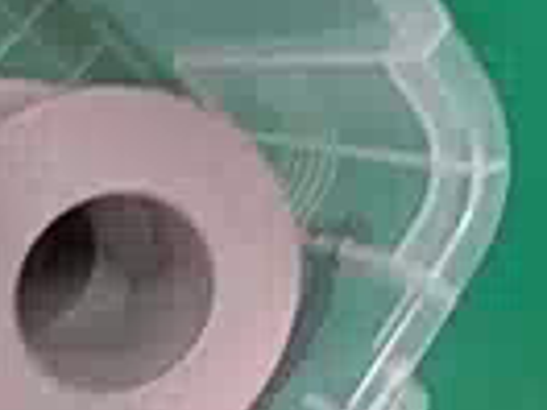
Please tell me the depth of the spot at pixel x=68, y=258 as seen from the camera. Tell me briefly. The range from the camera to the spot at pixel x=68, y=258 is 27.9 centimetres.
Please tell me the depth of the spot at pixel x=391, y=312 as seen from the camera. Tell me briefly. The range from the camera to the spot at pixel x=391, y=312 is 24.1 centimetres.
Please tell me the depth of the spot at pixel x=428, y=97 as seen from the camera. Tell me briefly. The range from the camera to the spot at pixel x=428, y=97 is 23.4 centimetres.
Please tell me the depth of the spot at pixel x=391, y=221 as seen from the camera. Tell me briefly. The range from the camera to the spot at pixel x=391, y=221 is 25.7 centimetres.
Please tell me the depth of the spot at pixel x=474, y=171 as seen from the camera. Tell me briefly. The range from the camera to the spot at pixel x=474, y=171 is 24.1 centimetres.
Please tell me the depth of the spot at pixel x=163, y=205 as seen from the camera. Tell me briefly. The range from the camera to the spot at pixel x=163, y=205 is 22.8 centimetres.
